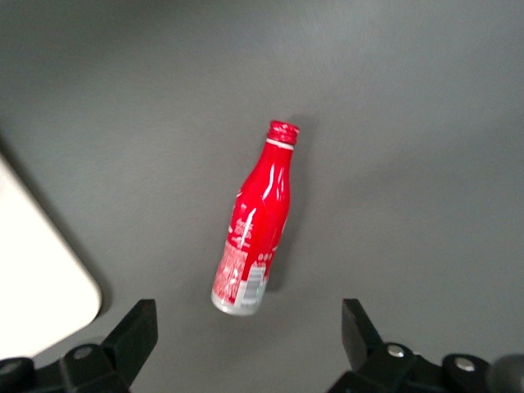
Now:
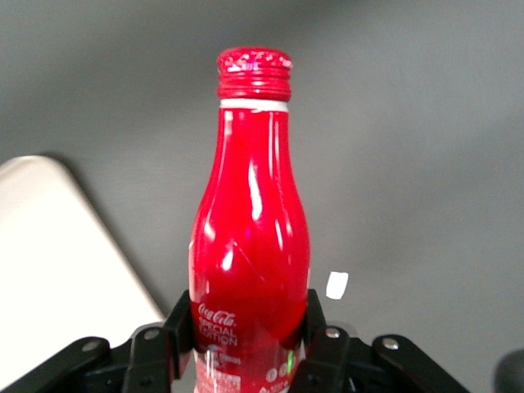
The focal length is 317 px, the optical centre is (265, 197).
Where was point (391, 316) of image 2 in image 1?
[301, 261]
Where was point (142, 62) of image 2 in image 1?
[29, 15]
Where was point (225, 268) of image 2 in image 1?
moved
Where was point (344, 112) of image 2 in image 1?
[234, 57]
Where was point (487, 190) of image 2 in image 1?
[382, 128]
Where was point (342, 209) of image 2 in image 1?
[242, 155]
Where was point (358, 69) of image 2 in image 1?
[244, 12]
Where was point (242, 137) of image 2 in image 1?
moved
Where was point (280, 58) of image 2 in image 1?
moved
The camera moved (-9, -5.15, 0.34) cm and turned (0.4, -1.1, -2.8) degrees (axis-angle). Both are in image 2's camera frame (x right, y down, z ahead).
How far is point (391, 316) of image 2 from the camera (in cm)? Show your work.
In image 1: (301, 261)
Lens distortion: small
Corrected for the turn = (301, 261) rotated by (-0.4, 1.1, 2.8) degrees = (304, 265)
Parallax in x = 304 - 391 = -87 px
Pixels from centre = 304 - 265 = 39 px
Depth = (focal length × move right - pixels from centre × move ahead) / parallax = (317 × (-9) - 39 × 0.34) / (-87) = (-2853 - 13.26) / (-87) = -2866.26 / (-87) = 32.9 cm
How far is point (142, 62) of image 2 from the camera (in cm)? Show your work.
In image 1: (29, 15)
Lens distortion: small
Corrected for the turn = (29, 15) rotated by (-0.4, 1.1, 2.8) degrees = (48, 9)
Parallax in x = 48 - 142 = -94 px
Pixels from centre = 48 - 265 = -217 px
Depth = (focal length × move right - pixels from centre × move ahead) / parallax = (317 × (-9) - (-217) × 0.34) / (-94) = (-2853 - (-73.78)) / (-94) = -2779.22 / (-94) = 29.6 cm
